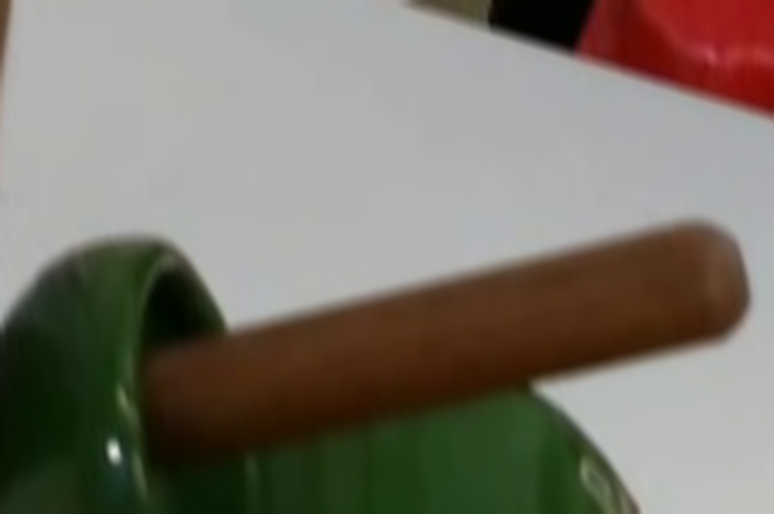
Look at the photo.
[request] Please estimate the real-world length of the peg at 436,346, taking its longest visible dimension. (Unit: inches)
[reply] That's around 2 in.
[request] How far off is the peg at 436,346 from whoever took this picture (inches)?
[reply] Estimated at 6 in.
